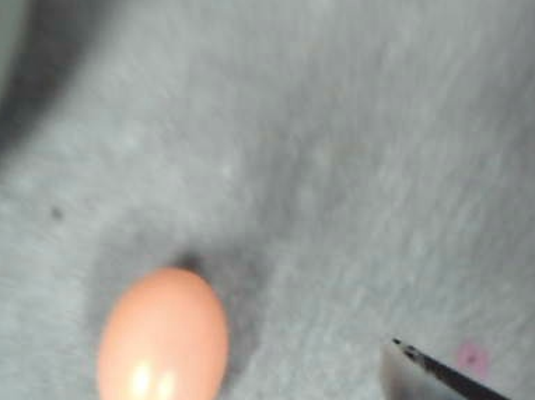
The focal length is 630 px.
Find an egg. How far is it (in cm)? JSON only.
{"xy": [164, 337], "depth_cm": 20.0}
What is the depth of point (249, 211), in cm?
23.5
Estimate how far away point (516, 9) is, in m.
0.224
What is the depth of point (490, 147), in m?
0.221
